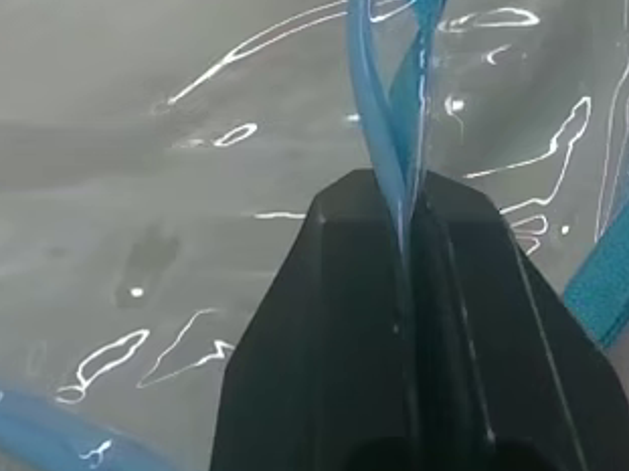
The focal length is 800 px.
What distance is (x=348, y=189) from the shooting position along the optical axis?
3.08 inches

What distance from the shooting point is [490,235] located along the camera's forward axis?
74 millimetres

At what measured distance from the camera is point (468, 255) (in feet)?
0.23

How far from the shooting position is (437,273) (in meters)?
0.07

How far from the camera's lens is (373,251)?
0.231 ft

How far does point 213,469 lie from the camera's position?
0.06m

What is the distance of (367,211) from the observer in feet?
0.25
